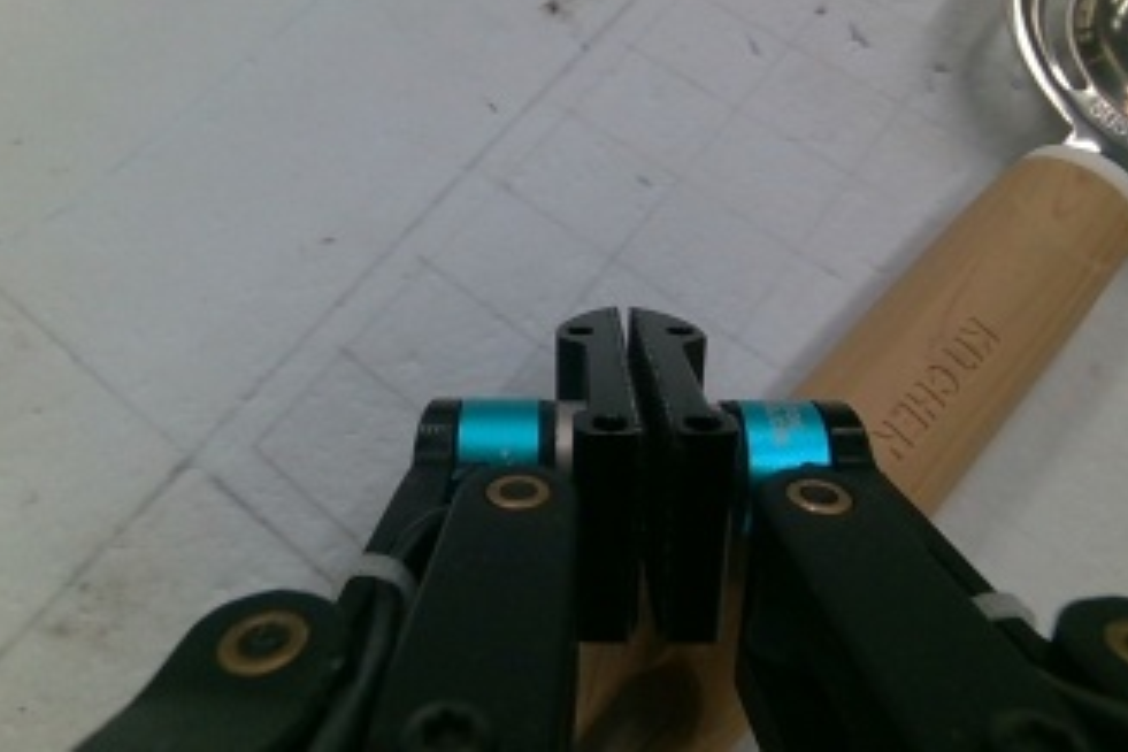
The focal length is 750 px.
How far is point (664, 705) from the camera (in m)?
0.08
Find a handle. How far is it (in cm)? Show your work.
Location: (936, 363)
Edges: (925, 256), (1048, 361)
Apparent size = sqrt((1048 - 925)^2 + (361 - 256)^2) = 162 px
Physical size ≈ 2.3 cm
Depth = focal length * physical size / apparent size = 750 * 2.3 / 162 = 10.6 cm
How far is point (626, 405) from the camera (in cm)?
7.9
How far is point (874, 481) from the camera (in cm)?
7.5
